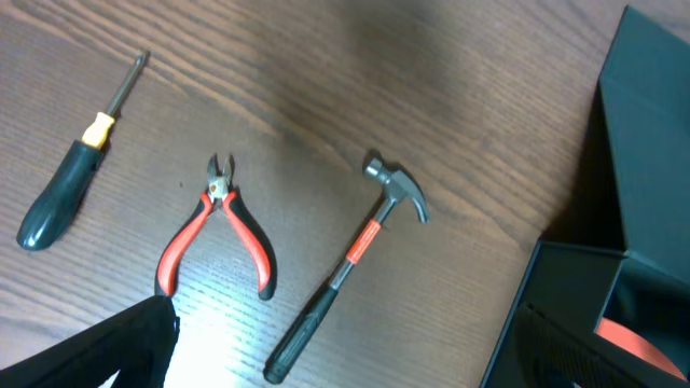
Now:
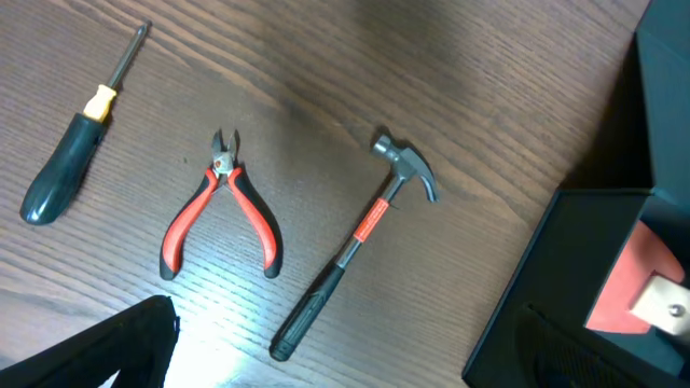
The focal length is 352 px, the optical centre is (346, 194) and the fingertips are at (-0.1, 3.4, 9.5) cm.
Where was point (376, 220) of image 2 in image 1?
[368, 242]
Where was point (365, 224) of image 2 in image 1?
[358, 245]
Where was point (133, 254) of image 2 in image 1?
[128, 278]
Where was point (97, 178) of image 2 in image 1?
[94, 203]
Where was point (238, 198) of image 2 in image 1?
[233, 222]
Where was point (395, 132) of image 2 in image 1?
[386, 155]
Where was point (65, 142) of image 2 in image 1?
[63, 169]
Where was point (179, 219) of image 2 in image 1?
[174, 243]
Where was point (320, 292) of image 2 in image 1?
[314, 314]
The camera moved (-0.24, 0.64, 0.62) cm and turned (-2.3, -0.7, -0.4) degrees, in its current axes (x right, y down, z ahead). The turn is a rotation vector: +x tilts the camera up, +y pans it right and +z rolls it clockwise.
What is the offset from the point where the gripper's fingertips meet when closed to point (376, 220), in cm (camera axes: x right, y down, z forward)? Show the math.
In image 1: (368, 242)
Lens distortion: small
Without the rotation = (368, 242) rotated by (2.3, 0.7, 0.4) degrees = (372, 228)
Shift in y = 228 - 220 = 8 px, too small to triangulate
Depth by eye ≈ 26.6 cm
Right of the camera = (x - centre x) · depth / focal length = (376 - 346) · 26.6 / 352 = 2.3 cm
Down from the camera = (y - centre y) · depth / focal length = (220 - 194) · 26.6 / 352 = 2.0 cm
From the fingertips = (right, down, depth) - fingertips = (2.3, 2.0, 26.6) - (-0.1, 3.4, 9.5) = (2.4, -1.4, 17.1) cm
Between the fingers? no
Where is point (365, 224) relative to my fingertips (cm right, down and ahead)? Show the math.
In image 1: (358, 245)
Lens distortion: small
Without the rotation = (358, 245) rotated by (2.3, 0.7, 0.4) degrees = (362, 231)
Shift in y = 231 - 224 = 7 px, too small to triangulate
Depth by eye ≈ 26.4 cm
Right of the camera = (x - centre x) · depth / focal length = (365 - 346) · 26.4 / 352 = 1.4 cm
Down from the camera = (y - centre y) · depth / focal length = (224 - 194) · 26.4 / 352 = 2.2 cm
From the fingertips = (right, down, depth) - fingertips = (1.4, 2.2, 26.4) - (-0.1, 3.4, 9.5) = (1.5, -1.2, 16.9) cm
Between the fingers? no
